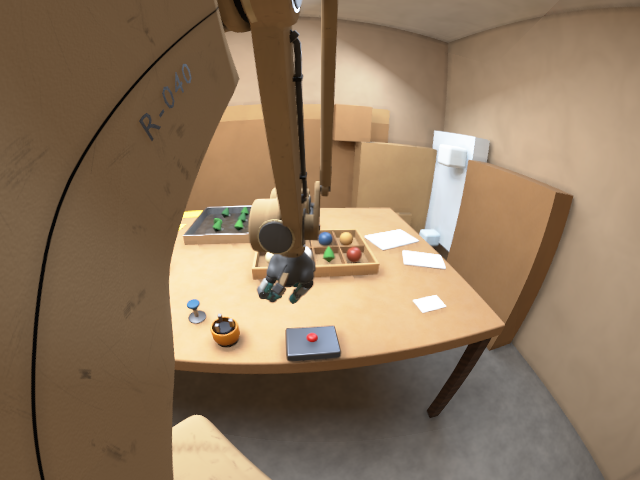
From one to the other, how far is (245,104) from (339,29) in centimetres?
121.0

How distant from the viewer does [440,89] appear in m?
2.290

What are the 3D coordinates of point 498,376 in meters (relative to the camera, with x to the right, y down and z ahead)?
(1.256, 0.961, 1.326)

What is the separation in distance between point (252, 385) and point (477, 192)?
6.933ft

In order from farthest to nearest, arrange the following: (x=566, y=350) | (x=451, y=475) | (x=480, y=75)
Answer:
(x=480, y=75)
(x=566, y=350)
(x=451, y=475)

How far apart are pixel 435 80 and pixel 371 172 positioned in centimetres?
134.3

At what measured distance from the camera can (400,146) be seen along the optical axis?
2.301 m

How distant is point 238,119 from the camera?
7.244 feet

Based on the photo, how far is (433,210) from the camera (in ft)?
8.314

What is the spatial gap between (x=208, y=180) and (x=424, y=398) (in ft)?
8.655

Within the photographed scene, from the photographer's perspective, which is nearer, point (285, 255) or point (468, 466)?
point (285, 255)

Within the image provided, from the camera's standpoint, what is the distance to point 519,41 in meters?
1.144

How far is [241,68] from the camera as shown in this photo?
2.006 m

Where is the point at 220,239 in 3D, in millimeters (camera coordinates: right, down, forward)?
(-541, -3, 1330)

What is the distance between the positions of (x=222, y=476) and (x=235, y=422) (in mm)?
1279

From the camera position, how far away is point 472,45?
168.8cm

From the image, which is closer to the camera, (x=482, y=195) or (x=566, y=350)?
(x=566, y=350)

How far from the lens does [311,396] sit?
1.319 meters

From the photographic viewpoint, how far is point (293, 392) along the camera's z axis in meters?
1.339

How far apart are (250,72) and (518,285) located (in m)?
2.832

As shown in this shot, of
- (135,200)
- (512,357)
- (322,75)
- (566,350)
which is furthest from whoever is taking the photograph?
(512,357)

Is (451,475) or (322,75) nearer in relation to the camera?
(322,75)

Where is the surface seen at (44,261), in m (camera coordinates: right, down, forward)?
(-0.036, 0.003, 0.020)
